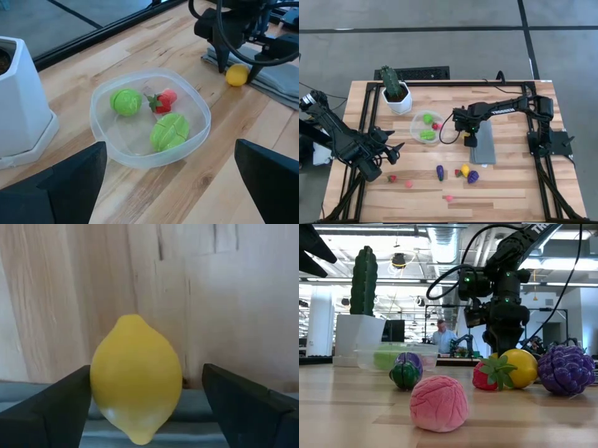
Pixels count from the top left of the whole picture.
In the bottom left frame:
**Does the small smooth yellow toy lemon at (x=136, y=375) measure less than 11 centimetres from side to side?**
yep

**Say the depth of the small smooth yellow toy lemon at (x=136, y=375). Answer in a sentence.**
The range from the camera to the small smooth yellow toy lemon at (x=136, y=375) is 3.4 inches.

